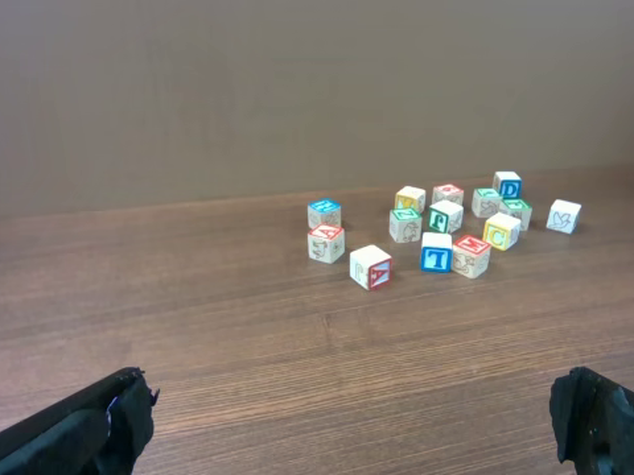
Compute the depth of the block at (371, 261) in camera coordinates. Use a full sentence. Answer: The block at (371, 261) appears at a camera distance of 407 millimeters.
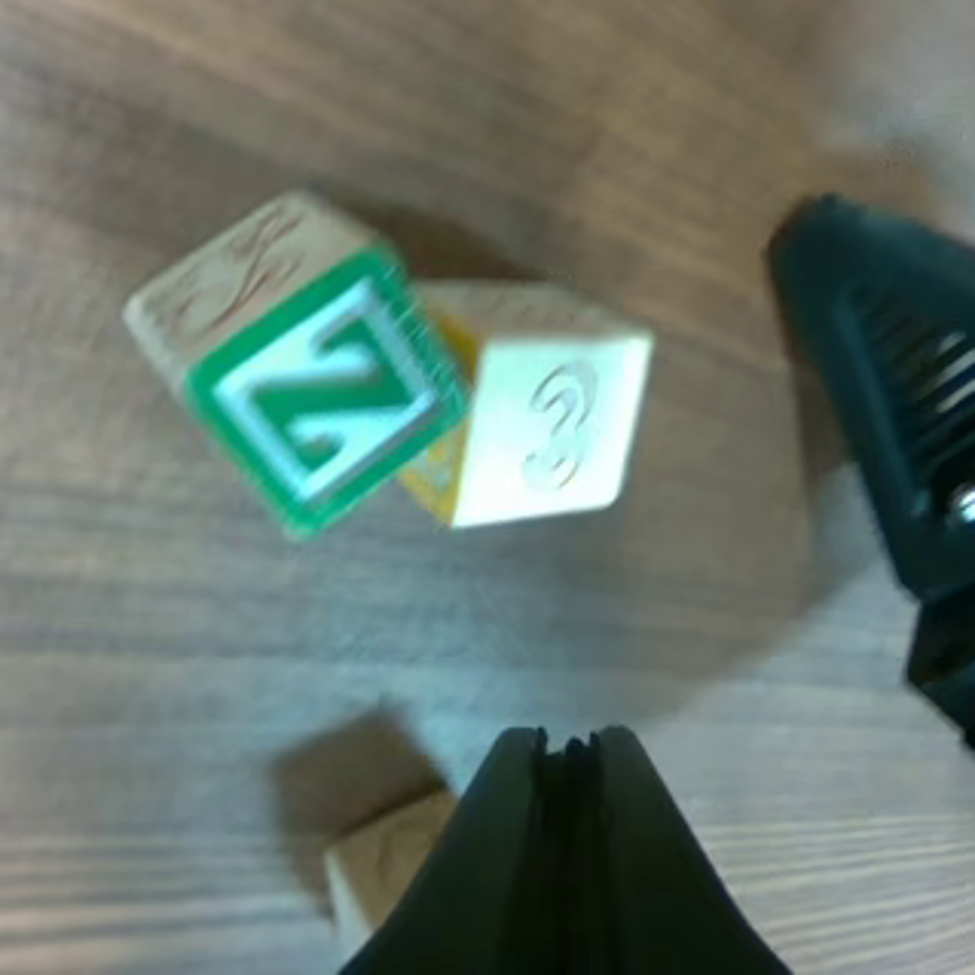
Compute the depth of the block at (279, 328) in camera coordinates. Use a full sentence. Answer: The block at (279, 328) appears at a camera distance of 119 millimeters.
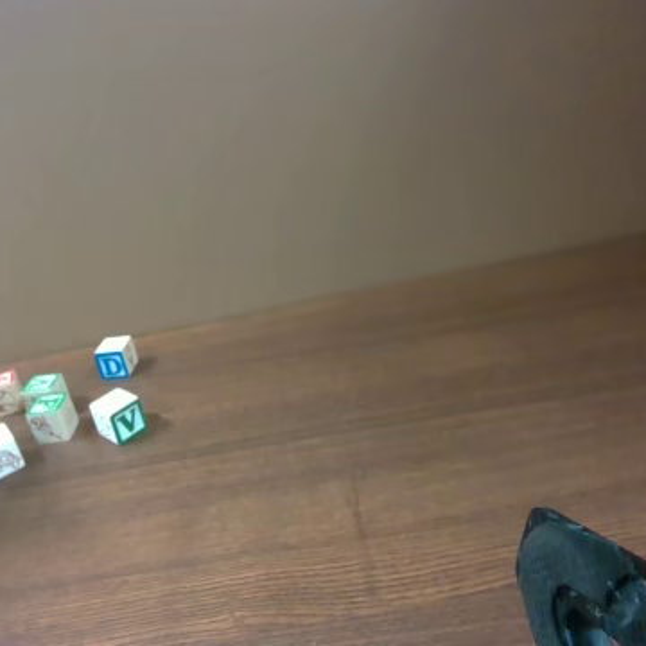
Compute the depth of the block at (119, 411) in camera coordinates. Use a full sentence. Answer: The block at (119, 411) appears at a camera distance of 446 millimeters.
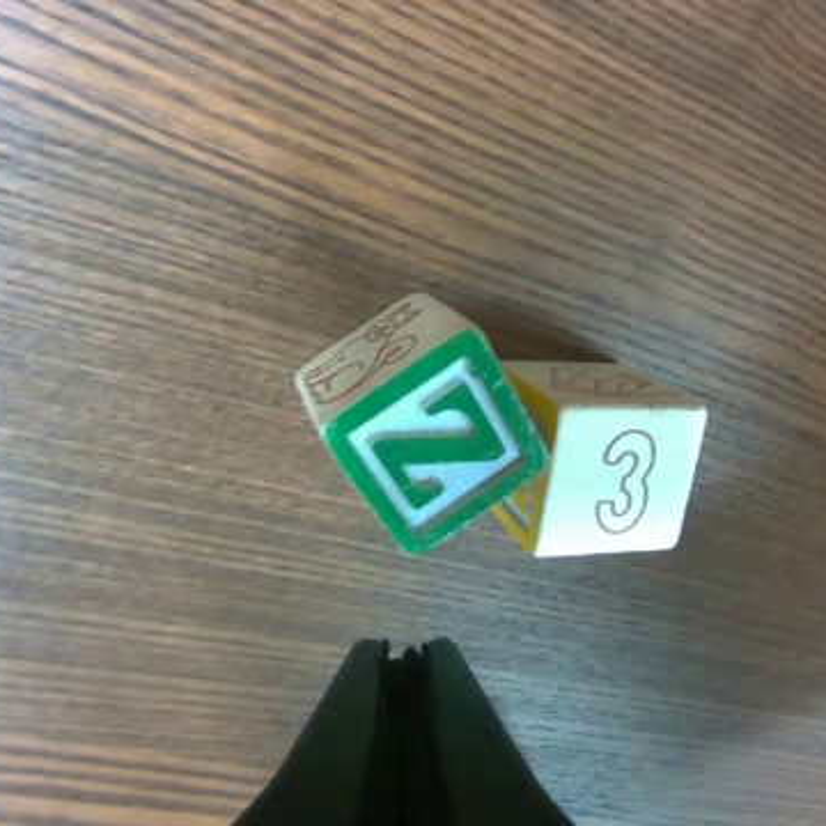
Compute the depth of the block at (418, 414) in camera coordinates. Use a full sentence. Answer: The block at (418, 414) appears at a camera distance of 118 millimeters.
